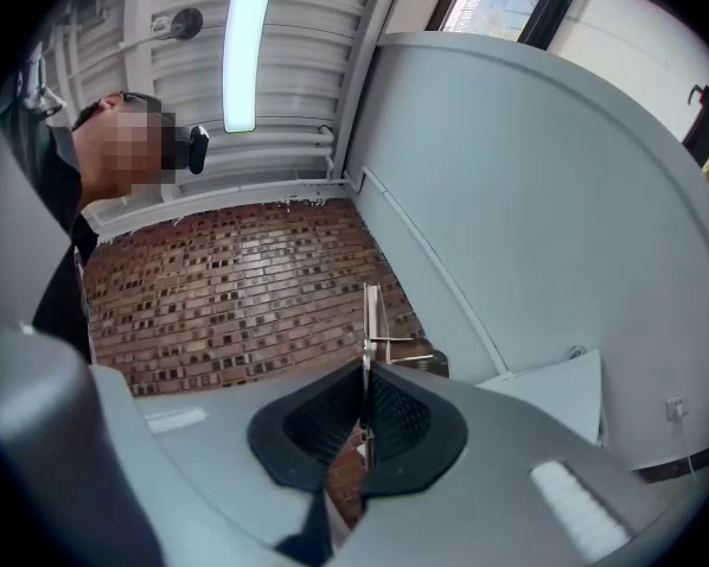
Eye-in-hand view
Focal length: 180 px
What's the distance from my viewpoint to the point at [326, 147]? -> Around 129.2 cm.
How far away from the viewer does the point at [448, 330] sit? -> Roughly 88.0 cm.
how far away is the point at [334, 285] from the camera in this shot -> Close to 111.1 cm.
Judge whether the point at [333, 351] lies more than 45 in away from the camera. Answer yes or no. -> no
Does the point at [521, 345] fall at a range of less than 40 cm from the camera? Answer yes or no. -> no
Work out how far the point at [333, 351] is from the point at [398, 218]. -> ~87.3 cm
